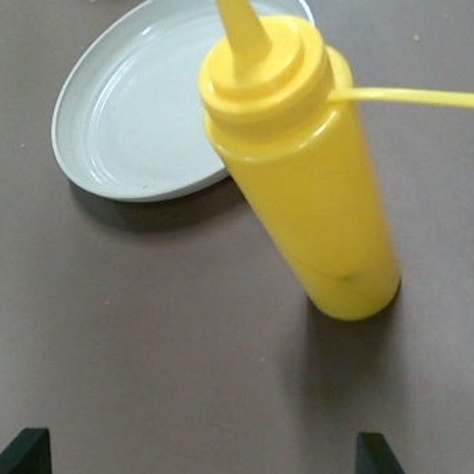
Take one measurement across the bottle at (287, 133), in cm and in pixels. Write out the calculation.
Real size ≈ 4.3 cm
Endpoints: (216, 151), (359, 116)
Size in pixels = √((359 - 216)² + (151 - 116)²) = 147 px
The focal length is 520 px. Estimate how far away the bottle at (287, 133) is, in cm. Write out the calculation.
Distance from the camera = focal length · real size / size in pixels = 520 · 4.3 / 147 = 15.2 cm
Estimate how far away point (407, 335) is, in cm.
24.4
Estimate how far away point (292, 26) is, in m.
0.142
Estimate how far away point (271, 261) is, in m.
0.289
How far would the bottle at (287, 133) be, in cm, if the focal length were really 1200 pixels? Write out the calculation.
Distance from the camera = focal length · real size / size in pixels = 1200 · 4.3 / 147 = 35.1 cm
